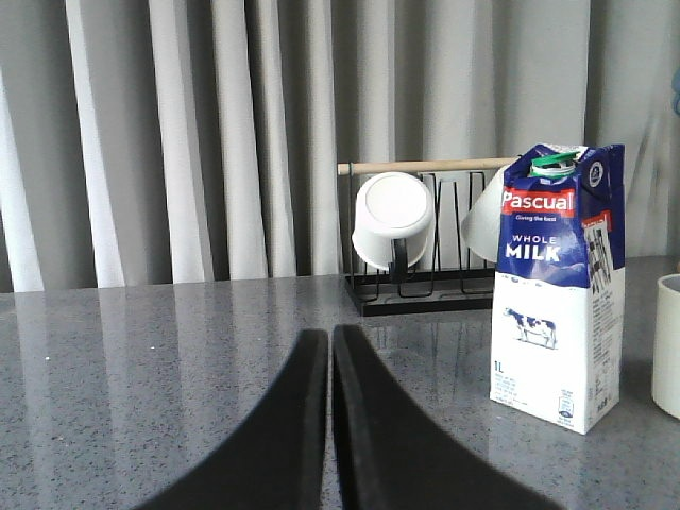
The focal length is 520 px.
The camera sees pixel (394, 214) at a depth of 57.0 centimeters.
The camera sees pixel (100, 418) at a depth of 40.9 centimeters.
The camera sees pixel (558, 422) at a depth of 38.3 centimeters.
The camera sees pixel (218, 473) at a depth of 6.4 centimeters.
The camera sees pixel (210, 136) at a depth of 75.8 centimeters.
